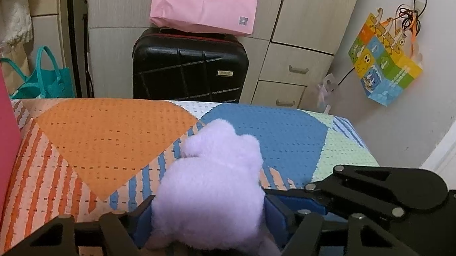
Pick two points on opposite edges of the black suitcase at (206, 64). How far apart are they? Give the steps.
Real size ≈ 34.5 cm
Endpoints: (132, 62), (248, 66)
Apparent size = √((248 - 132)² + (66 - 62)²) = 116 px
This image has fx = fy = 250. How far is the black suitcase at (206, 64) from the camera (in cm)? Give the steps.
Depth = focal length · real size / apparent size = 250 · 34.5 / 116 = 74.4 cm
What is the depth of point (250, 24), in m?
0.674
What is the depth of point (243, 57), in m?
0.714
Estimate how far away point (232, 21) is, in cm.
66.7
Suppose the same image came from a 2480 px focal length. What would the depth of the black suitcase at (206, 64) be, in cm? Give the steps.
Depth = focal length · real size / apparent size = 2480 · 34.5 / 116 = 737.6 cm
